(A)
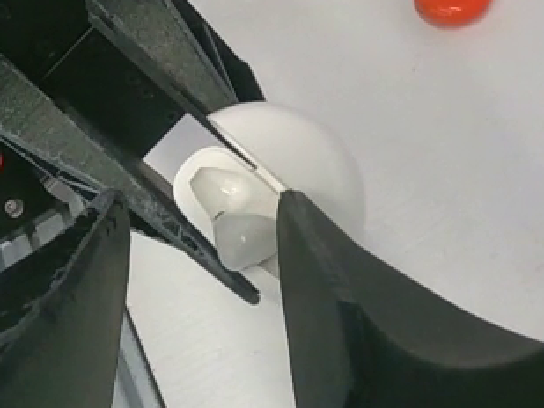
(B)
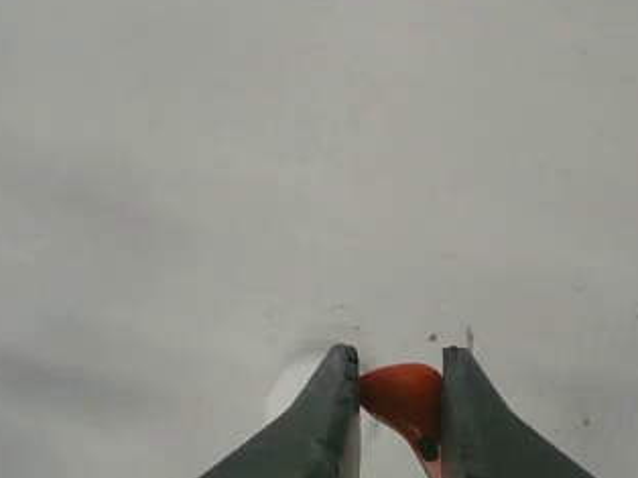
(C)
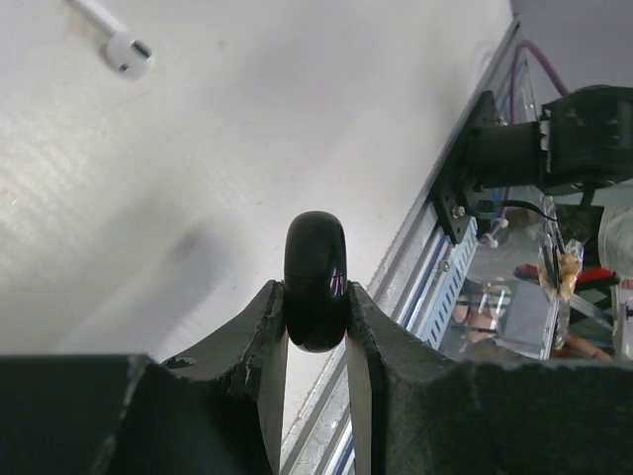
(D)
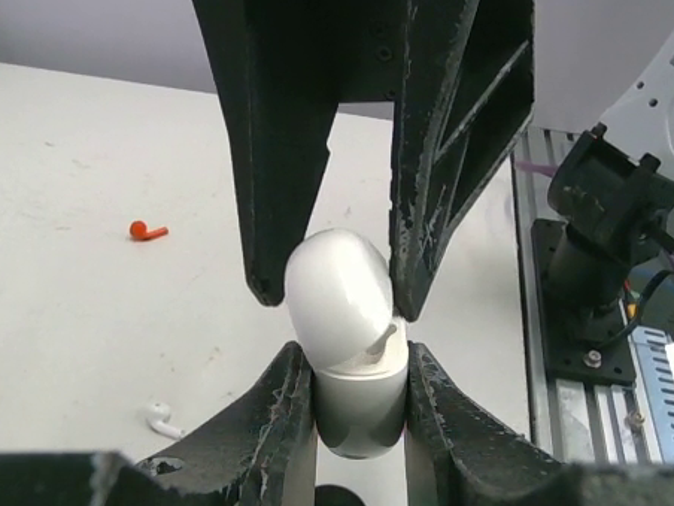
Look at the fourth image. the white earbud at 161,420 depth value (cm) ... 39.1
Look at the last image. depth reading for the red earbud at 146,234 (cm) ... 52.9
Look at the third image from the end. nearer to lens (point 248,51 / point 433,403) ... point 433,403
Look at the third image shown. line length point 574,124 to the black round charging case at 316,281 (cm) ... 31.1
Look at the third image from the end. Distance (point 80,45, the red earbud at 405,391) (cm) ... 36.3
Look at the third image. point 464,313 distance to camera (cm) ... 41.0
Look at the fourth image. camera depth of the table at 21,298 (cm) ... 47.1
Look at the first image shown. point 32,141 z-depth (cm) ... 17.6
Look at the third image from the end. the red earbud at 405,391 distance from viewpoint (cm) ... 14.6
